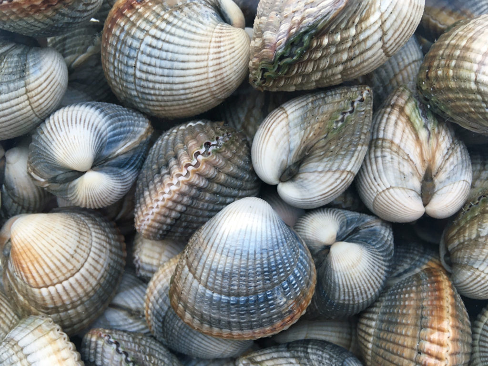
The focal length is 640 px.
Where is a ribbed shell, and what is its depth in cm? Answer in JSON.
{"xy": [242, 275], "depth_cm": 13.3}
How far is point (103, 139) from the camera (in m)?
0.145
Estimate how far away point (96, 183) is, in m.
0.144
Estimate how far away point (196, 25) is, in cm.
14.7
